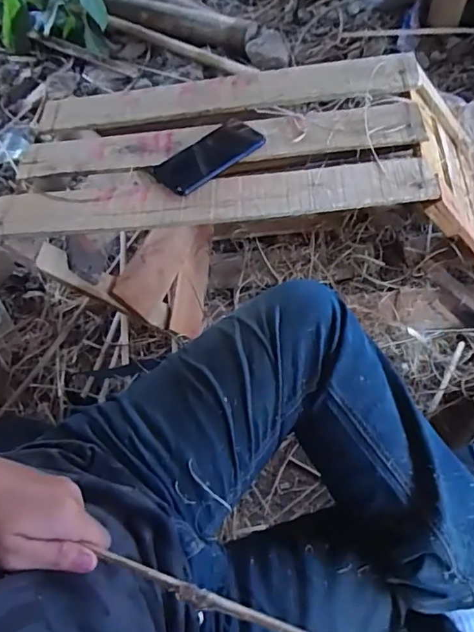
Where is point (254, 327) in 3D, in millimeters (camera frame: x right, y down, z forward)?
(20, 13, 564)

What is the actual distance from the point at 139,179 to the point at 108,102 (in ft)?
0.688

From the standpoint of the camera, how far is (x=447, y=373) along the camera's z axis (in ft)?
2.691

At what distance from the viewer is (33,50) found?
61.95 inches

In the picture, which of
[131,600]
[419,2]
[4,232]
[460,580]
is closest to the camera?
[131,600]

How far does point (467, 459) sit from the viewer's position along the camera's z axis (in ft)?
2.310

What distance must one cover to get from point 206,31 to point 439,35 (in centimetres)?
63.5

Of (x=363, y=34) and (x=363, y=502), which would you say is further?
(x=363, y=34)

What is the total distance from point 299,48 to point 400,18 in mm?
293

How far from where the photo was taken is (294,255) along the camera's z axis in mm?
962

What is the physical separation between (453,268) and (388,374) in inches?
16.40

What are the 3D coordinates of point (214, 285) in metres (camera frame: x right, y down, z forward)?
(-0.043, -0.057, 0.970)

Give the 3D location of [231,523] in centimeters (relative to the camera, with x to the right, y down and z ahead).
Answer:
(-0.8, 30.8, 73.8)

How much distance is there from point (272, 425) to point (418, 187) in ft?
1.145

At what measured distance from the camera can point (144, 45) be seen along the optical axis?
1.525m

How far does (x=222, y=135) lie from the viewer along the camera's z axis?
2.458 ft

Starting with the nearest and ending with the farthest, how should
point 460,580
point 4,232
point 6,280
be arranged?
point 460,580
point 4,232
point 6,280

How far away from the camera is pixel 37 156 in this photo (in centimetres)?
80.0

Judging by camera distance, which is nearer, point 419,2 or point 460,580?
point 460,580

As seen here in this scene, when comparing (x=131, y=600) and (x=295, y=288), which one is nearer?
(x=131, y=600)

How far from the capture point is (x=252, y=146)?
2.376 ft

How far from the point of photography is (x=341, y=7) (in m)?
1.484

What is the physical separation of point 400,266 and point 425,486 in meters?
0.488
